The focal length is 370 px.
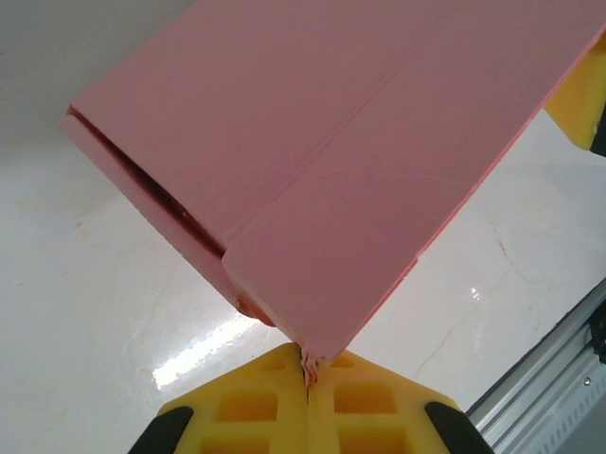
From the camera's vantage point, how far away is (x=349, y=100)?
0.348 ft

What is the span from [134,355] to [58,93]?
0.124 m

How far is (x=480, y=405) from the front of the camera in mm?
331

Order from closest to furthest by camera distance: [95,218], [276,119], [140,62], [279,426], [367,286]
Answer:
[279,426] → [367,286] → [276,119] → [140,62] → [95,218]

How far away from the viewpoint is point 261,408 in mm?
72

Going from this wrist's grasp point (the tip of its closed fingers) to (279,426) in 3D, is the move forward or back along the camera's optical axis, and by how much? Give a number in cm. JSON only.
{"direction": "back", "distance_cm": 3.6}

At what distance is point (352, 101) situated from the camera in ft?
0.346

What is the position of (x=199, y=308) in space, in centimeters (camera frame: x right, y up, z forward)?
(-5.4, -4.3, 19.4)

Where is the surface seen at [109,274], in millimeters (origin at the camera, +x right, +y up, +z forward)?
(-90, -22, 172)

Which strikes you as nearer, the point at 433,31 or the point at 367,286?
the point at 367,286

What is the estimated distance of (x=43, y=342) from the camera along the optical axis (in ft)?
0.539

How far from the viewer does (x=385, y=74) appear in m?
0.107

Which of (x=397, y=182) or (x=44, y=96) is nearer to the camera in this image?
(x=397, y=182)

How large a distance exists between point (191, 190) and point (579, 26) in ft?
0.377

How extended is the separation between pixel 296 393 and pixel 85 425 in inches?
6.53

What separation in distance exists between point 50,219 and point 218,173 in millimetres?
101

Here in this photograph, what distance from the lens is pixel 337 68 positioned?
11.2cm

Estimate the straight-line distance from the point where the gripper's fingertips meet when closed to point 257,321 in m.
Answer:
0.122

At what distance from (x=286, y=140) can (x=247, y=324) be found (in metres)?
0.133

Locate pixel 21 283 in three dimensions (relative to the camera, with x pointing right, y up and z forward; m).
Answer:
(-0.120, -0.024, 0.157)

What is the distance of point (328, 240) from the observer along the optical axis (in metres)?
0.091

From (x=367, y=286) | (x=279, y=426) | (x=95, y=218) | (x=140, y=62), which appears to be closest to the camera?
(x=279, y=426)

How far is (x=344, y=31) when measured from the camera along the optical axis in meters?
0.118

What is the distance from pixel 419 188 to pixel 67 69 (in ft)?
0.491

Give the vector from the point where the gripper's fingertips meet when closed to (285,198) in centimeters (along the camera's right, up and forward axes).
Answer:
(-0.6, 4.2, 0.4)

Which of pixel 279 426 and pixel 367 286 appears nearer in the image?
pixel 279 426

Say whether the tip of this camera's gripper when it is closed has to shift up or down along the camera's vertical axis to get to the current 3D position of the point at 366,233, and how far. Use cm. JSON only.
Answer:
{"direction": "up", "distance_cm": 3.3}
